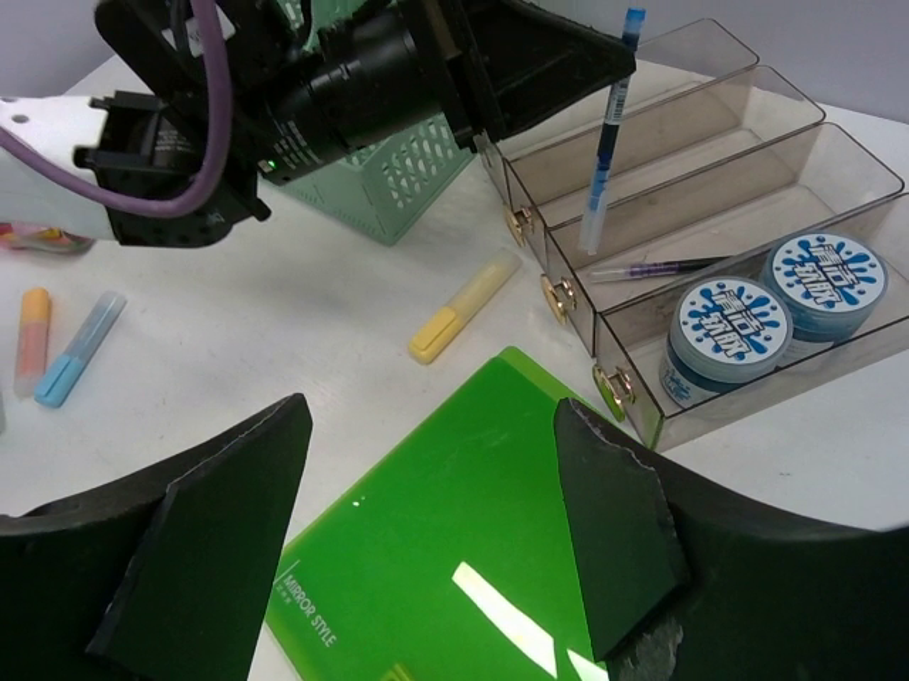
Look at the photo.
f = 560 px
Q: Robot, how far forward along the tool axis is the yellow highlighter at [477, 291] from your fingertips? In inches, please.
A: 9.2 inches in the pointing direction.
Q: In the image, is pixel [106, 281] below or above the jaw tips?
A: Pixel [106, 281] appears above the jaw tips in the image.
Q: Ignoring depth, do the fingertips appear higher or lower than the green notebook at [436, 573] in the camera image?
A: The fingertips are higher in the camera image.
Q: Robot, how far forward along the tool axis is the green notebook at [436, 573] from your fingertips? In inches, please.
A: 1.1 inches in the pointing direction.
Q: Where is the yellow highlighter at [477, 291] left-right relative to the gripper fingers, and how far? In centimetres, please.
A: It's 2.3 centimetres right.
